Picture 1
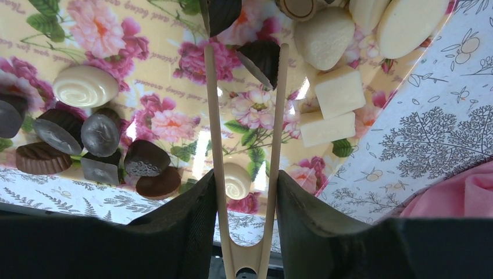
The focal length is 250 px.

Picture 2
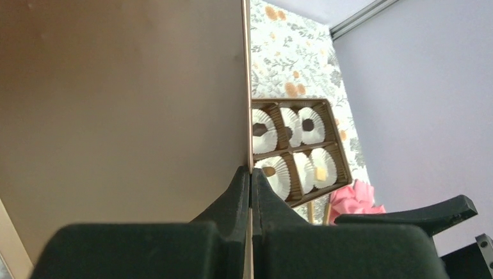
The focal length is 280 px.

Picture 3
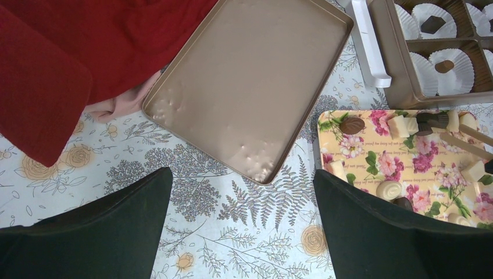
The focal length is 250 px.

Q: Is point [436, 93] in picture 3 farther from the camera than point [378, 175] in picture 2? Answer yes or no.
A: No.
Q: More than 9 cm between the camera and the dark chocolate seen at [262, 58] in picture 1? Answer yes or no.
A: Yes.
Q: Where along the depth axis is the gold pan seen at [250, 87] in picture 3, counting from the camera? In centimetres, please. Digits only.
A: 37.2
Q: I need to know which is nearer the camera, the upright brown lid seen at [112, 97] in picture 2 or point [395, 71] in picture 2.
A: upright brown lid seen at [112, 97] in picture 2
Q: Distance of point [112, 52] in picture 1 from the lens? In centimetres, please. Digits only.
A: 15.1
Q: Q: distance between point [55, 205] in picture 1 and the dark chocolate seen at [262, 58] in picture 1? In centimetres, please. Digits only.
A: 26.6
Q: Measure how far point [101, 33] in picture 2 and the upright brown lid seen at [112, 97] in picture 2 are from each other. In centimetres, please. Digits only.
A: 3.9
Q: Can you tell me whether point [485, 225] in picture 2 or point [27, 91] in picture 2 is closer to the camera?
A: point [27, 91] in picture 2
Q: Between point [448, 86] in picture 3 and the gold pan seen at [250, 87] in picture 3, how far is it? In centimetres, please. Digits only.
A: 35.8
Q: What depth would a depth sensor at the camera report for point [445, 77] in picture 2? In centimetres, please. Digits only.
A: 65.6
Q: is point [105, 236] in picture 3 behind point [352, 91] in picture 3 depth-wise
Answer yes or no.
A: No.
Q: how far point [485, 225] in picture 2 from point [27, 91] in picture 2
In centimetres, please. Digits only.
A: 84.7
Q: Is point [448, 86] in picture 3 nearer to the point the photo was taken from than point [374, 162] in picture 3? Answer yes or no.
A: No.
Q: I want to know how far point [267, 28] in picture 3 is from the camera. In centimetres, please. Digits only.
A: 39.9
